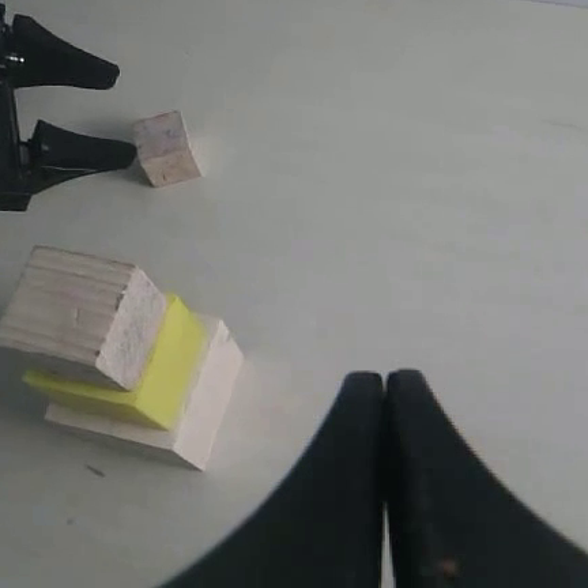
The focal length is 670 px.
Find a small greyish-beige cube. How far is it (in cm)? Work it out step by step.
Position in the image: (83, 312)
Opposite edges: (16, 289), (153, 342)
Apparent span = √((153 - 16)² + (342 - 289)²) = 147 px
Actual span ≈ 6.7 cm
Distance from the camera = focal length × actual span / apparent span = 670 × 6.7 / 147 = 30.5 cm
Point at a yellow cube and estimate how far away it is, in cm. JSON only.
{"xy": [153, 404], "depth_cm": 35.3}
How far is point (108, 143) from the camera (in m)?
0.484
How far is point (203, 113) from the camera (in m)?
0.583
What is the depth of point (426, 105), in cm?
58.7
